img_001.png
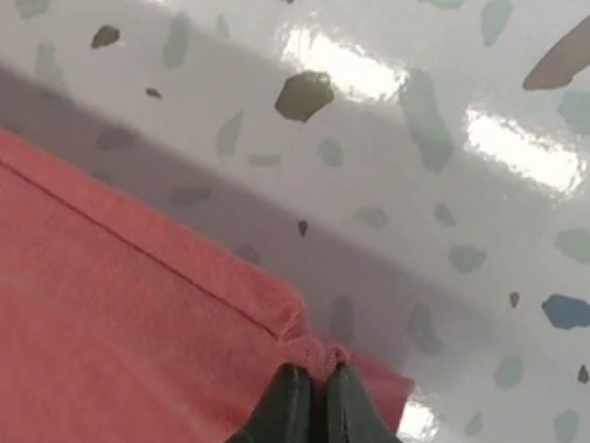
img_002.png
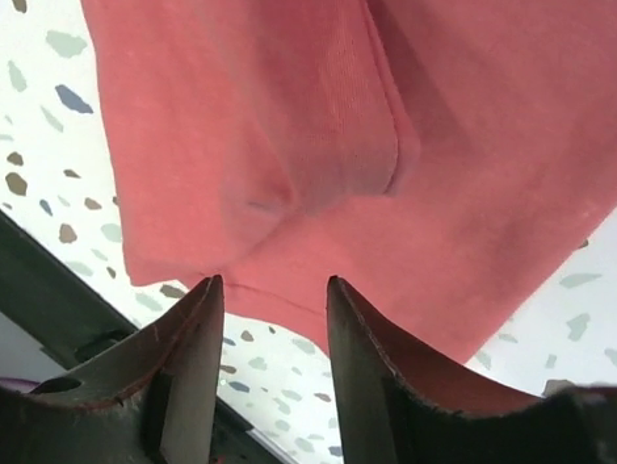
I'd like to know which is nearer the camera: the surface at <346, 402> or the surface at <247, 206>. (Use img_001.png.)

surface at <346, 402>

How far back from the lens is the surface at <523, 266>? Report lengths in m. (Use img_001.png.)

0.233

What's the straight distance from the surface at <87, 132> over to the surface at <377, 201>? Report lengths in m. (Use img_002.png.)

0.144

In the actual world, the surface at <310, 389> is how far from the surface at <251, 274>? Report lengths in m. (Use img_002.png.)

0.110

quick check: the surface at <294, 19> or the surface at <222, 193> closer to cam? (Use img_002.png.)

surface at <294, 19>

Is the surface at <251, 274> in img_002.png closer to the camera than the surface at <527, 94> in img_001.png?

no

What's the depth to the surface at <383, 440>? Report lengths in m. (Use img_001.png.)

0.099

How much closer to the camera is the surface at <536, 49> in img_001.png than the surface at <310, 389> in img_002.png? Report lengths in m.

0.111

